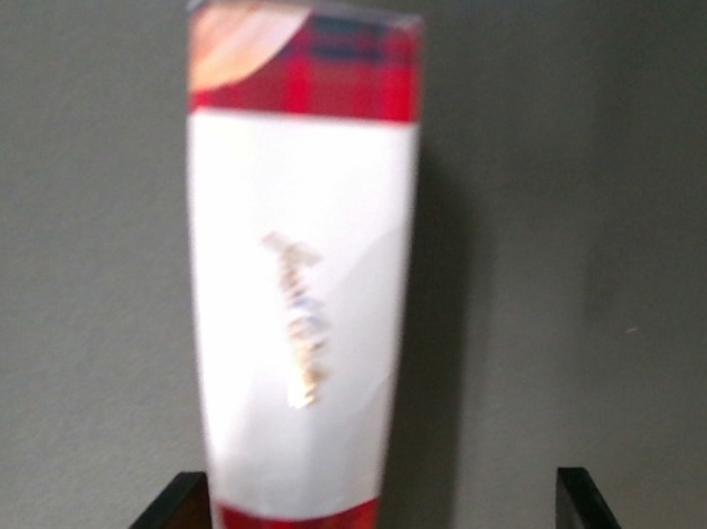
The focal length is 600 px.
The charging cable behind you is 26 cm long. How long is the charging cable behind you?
26 cm
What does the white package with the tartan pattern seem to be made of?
Thin cardboard or paper
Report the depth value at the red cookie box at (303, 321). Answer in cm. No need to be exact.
11 cm
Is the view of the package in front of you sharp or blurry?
The package looks blurry.
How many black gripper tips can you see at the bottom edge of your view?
Two
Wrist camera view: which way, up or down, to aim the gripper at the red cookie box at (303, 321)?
up
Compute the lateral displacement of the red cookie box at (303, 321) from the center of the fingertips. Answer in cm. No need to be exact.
1 cm to the left
